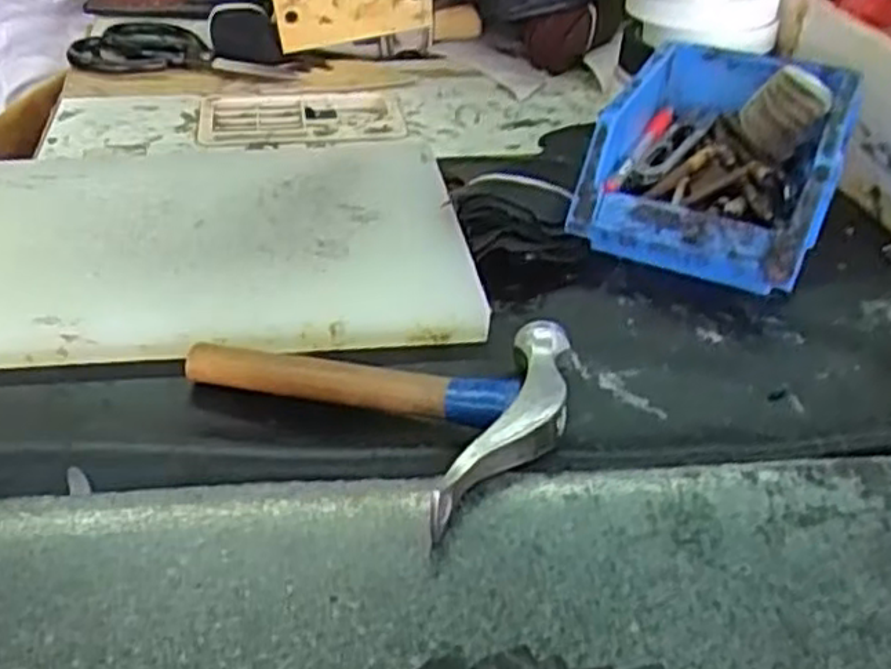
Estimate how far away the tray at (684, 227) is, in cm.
53.9
